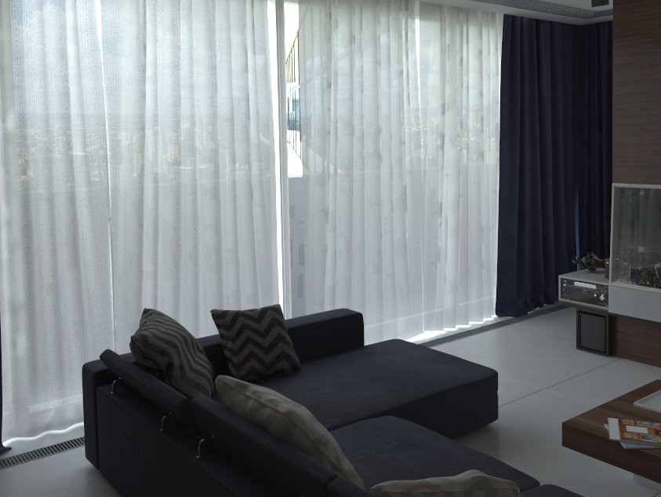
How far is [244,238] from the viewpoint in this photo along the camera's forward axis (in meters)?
4.44

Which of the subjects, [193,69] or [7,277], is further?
[193,69]

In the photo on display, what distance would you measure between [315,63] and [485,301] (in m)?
2.56

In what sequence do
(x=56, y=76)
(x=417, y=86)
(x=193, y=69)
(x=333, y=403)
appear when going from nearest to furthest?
(x=333, y=403)
(x=56, y=76)
(x=193, y=69)
(x=417, y=86)

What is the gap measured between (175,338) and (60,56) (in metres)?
1.64

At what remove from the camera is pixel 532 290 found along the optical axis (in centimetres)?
629

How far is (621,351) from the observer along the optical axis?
4861mm

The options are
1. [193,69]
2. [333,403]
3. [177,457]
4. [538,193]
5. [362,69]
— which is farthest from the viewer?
[538,193]

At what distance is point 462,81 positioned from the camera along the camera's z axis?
17.6 feet

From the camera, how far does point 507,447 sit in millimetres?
3553

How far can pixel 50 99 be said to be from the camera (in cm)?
361

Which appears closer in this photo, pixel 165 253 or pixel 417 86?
pixel 165 253

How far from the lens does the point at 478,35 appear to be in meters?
5.45

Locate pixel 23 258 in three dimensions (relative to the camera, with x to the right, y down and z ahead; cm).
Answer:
(-159, 5, 360)

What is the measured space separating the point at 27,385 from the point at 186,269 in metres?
1.05

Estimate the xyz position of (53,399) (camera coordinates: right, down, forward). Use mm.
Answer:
(-1486, 802, 3824)

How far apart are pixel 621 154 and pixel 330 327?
2.32m

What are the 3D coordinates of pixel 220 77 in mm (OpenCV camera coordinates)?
(-683, -1061, 4226)

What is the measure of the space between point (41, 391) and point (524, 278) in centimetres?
405

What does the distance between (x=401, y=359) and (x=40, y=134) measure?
2287mm

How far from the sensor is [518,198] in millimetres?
6041

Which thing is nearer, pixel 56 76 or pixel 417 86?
pixel 56 76

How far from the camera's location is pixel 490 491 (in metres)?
1.87
